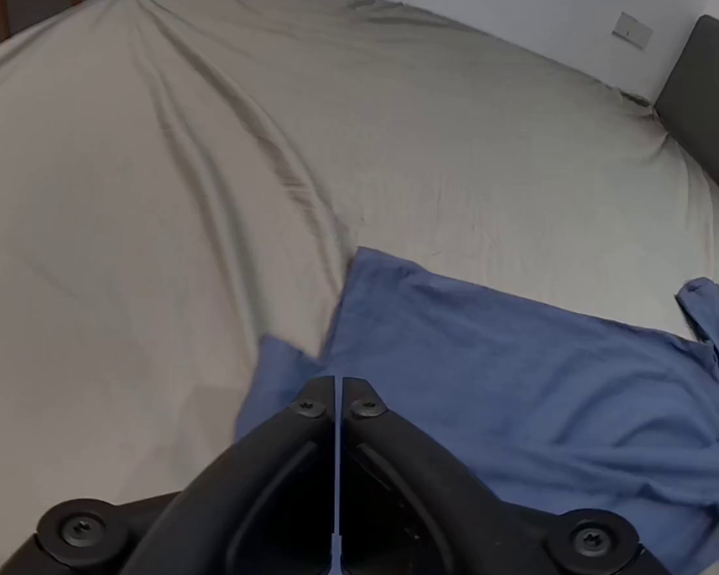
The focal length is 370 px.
camera depth of the spot at pixel <651, 300> (inches): 15
Euclidean distance the spot at pixel <651, 300> to the spot at pixel <192, 286> (inches): 20
more distant of the spot at pixel <395, 9> / the spot at pixel <86, 469>: spot at pixel <395, 9>
lens-to-spot at pixel <33, 360> distance (inches): 8
3D dist the spot at pixel <100, 183> to the spot at pixel <33, 360> (inches): 7
the spot at pixel <100, 183> distance to camera (inches): 12
the spot at pixel <116, 360> depth estimate (inches): 9
